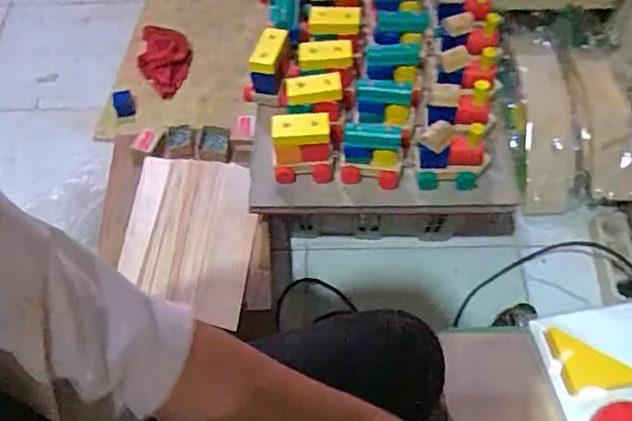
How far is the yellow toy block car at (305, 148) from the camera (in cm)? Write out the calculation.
Opposite edges: (290, 113), (290, 183)
True span ≈ 10.5 cm
Apparent span = 183 - 113 = 70 px
Focal length ≈ 560 px
Depth = focal length · true span / apparent span = 560 · 10.5 / 70 = 84.0 cm
